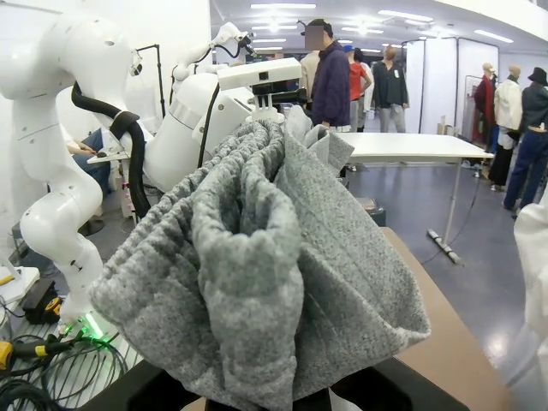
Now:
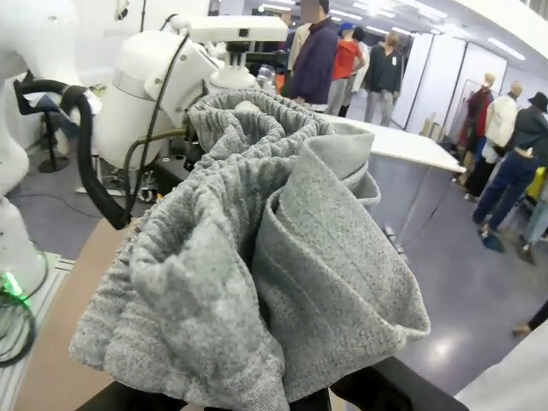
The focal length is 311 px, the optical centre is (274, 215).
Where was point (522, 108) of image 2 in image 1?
[525, 87]
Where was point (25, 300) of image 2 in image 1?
[109, 342]
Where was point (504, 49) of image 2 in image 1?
[492, 37]
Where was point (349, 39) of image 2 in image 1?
[352, 61]
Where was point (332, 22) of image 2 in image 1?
[339, 45]
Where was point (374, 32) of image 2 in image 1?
[367, 54]
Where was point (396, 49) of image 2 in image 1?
[395, 61]
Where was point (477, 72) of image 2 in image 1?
[473, 66]
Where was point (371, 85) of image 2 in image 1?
[380, 102]
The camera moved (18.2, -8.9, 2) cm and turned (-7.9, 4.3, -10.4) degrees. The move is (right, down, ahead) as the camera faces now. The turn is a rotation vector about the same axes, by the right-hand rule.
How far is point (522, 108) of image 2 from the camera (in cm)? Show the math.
In image 1: (525, 87)
Lens distortion: too large to triangulate
Estimated depth: about 242.2 cm
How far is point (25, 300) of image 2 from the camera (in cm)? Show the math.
In image 1: (109, 342)
Lens distortion: too large to triangulate
Estimated depth: about 63.2 cm
